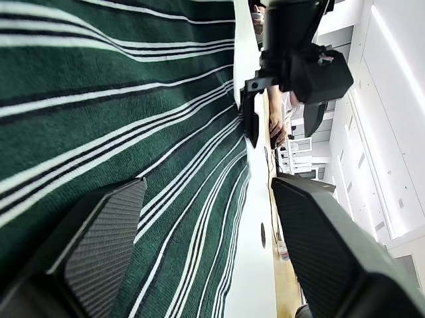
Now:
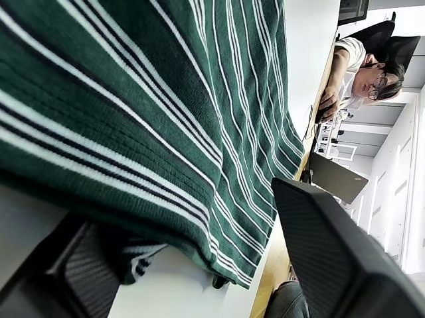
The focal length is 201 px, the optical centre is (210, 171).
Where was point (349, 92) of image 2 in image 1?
[289, 105]
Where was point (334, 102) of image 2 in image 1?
[281, 127]
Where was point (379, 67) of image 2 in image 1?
hidden
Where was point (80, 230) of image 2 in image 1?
on the gripper
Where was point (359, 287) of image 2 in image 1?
on the gripper
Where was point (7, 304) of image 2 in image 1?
on the gripper
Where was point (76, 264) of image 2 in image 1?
on the gripper
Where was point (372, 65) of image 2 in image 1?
hidden
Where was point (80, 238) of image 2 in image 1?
on the gripper
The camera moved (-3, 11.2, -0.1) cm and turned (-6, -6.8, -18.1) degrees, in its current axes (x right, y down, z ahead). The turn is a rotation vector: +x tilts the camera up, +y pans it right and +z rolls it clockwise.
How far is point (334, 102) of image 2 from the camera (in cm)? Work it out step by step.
Match in image 1: (281, 127)
Lens distortion: small
Without the rotation = (281, 127) rotated by (6, 6.8, 18.1) degrees = (326, 132)
Disparity in y = 132 − 102 = 30 px
Pixels from centre = 132 − 171 = -39 px
Depth = (focal length × move down − pixels from centre × move ahead) / disparity = (201 × 11.2 − (-39) × (-0.1)) / 30 = (2251.2 − 3.9) / 30 = 2247.3 / 30 = 74.9 cm
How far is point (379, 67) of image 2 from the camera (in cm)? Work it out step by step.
Match in image 1: hidden, so can't triangulate
Depth ≈ 103.9 cm
